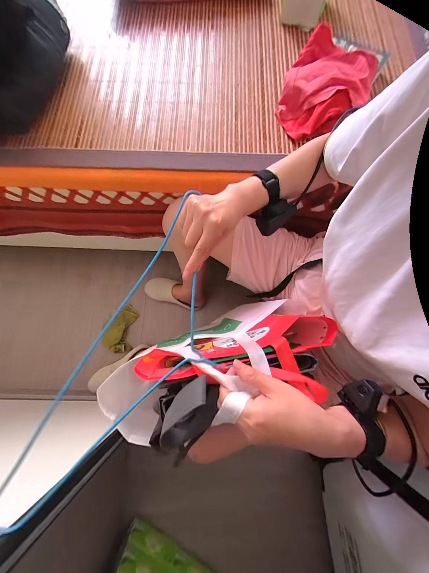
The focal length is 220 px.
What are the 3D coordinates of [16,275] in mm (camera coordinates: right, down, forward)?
(-841, -48, 926)

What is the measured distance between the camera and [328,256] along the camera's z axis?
31.3 cm

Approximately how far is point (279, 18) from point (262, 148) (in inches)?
14.24

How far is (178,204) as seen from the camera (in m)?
0.508

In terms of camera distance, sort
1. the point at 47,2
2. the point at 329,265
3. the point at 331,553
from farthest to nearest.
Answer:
the point at 331,553, the point at 47,2, the point at 329,265

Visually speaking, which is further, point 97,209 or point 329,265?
point 97,209

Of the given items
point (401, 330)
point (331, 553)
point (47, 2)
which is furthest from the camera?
point (331, 553)

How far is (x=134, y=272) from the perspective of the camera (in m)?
0.946

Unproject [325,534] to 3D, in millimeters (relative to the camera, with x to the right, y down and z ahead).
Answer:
(312, 693, 609)

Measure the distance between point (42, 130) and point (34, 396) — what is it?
754mm

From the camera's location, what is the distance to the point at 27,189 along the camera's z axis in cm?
46.7

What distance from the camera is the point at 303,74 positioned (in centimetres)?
43.8

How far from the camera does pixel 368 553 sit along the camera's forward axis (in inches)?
17.73

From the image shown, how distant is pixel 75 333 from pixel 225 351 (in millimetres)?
941

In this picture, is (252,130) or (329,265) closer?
(329,265)

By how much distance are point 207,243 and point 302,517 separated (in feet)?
2.666

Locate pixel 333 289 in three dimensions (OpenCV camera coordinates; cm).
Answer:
(16.8, 0.4, 30.6)

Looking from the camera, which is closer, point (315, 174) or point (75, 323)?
point (315, 174)

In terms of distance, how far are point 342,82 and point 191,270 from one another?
474 mm

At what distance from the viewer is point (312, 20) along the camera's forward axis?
54.9cm

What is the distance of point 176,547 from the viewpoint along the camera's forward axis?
59.8 cm

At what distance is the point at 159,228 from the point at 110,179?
190 mm

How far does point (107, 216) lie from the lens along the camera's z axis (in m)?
0.566
